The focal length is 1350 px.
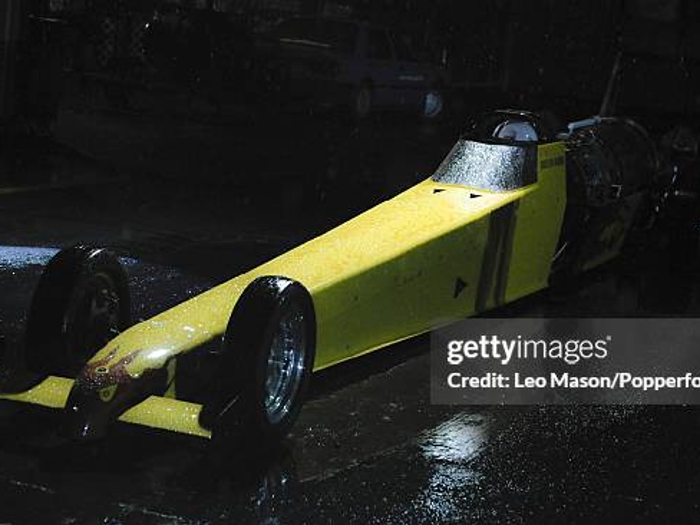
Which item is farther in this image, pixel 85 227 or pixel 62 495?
pixel 85 227

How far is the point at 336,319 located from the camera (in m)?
6.87

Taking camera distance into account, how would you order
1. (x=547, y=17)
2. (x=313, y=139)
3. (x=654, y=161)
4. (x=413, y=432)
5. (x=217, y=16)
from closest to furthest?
(x=413, y=432), (x=654, y=161), (x=313, y=139), (x=217, y=16), (x=547, y=17)

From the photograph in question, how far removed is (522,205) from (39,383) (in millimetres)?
3728

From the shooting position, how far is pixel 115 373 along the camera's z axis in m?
5.75

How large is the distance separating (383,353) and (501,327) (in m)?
0.98

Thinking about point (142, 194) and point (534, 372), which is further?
point (142, 194)

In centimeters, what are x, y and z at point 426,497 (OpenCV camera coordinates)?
(33, 100, 572)

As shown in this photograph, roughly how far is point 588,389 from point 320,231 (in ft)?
16.1

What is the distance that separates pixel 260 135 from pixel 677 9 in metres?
7.59

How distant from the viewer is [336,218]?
42.4 ft

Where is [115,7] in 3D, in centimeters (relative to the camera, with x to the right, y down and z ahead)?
(-417, -453, 2398)

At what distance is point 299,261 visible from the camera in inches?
282

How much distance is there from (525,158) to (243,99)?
46.1ft

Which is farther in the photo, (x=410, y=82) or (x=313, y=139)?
(x=410, y=82)

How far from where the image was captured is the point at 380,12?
33169 mm

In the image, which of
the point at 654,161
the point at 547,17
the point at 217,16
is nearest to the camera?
the point at 654,161

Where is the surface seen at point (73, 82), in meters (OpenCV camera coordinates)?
(-4.58, -2.98, 22.34)

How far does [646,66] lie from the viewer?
2166 centimetres

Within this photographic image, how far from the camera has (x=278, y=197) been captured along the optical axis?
14.0 m

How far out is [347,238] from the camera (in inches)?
297

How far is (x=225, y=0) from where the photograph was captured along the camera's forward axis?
31.3 metres

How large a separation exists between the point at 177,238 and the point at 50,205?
5.78ft
